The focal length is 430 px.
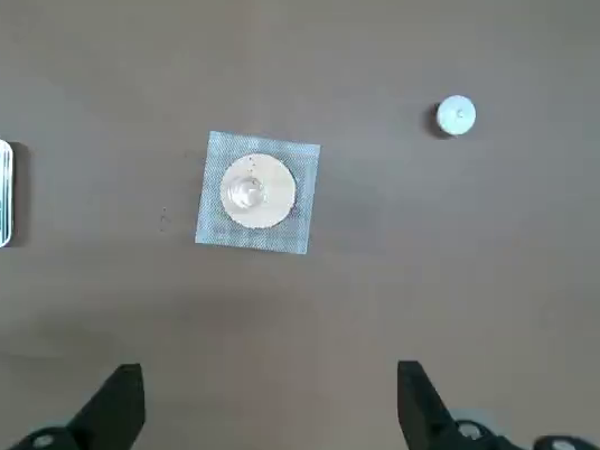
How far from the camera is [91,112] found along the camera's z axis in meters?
0.597

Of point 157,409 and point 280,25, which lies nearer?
point 280,25

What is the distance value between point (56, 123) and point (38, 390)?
383 mm

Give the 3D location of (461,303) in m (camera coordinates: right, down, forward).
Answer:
(0.231, 0.112, 0.621)

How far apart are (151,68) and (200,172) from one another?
16.0 cm

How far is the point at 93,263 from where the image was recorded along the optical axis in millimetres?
612

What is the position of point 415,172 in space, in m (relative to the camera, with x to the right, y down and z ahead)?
(0.163, -0.073, 0.607)

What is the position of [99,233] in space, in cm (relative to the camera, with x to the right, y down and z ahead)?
(-28.4, 1.2, 60.9)

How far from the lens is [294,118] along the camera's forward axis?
0.600m

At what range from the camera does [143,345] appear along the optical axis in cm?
62.1

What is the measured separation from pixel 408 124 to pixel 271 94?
7.68 inches

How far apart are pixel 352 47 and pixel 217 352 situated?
469mm

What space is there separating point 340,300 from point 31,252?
0.444 metres

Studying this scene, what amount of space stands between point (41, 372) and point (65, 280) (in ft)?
0.455

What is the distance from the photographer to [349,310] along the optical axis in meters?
0.621

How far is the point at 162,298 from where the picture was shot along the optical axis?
617 mm

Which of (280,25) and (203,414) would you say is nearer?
(280,25)

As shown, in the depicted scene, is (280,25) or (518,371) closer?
(280,25)

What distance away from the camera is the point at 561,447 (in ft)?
0.302

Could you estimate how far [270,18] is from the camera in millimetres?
590

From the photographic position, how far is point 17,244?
60.9 cm
